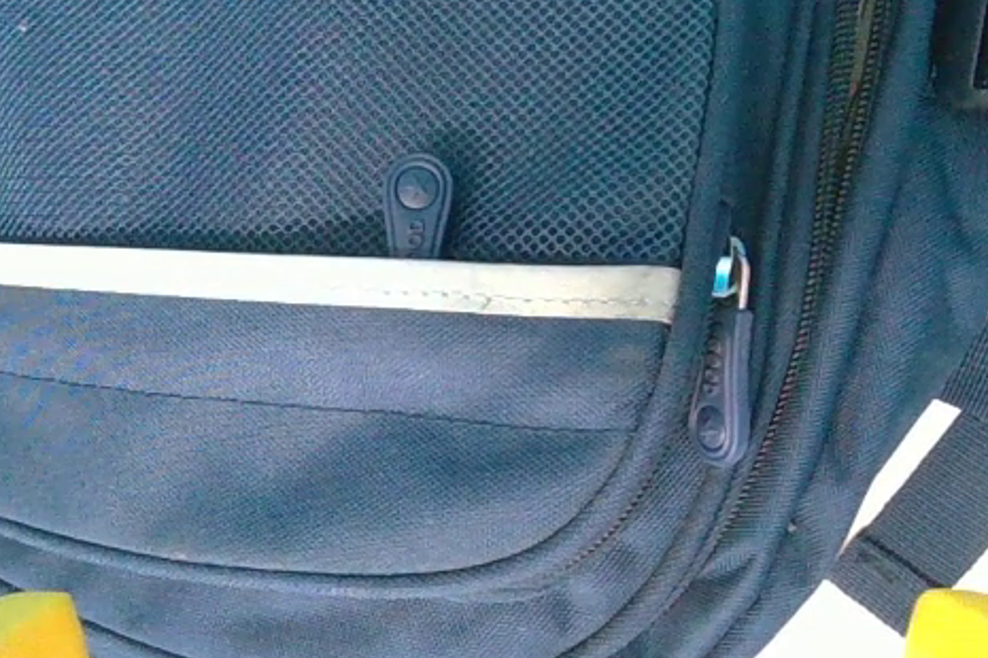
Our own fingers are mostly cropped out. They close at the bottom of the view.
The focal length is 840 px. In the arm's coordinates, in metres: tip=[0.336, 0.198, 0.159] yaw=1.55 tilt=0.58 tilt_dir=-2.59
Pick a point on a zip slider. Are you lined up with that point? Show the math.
Zip slider: at (719, 412)
Spot straight below the gripper: (600, 522)
Error right in the picture ≈ 0.020 m
Error up in the picture ≈ 0.019 m
Picture right, in the arm's axes = (cos(yaw), sin(yaw)) = (cos(1.55), sin(1.55)) = (0.021, 1.000)
Picture up, in the arm's axes = (-sin(yaw), cos(yaw)) = (-1.000, 0.021)
Move = error right * picture right + error up * picture up = 0.020 * (0.021, 1.000) + 0.019 * (-1.000, 0.021) = (-0.019, 0.020) m
New position = tip + move = (0.336, 0.198) + (-0.019, 0.020) = (0.317, 0.218) m
Length of the move = sqrt((-0.019)^2 + 0.020^2) = 0.028 m
Lined up (within 0.02 m)? 0.028 >= 0.02, so no
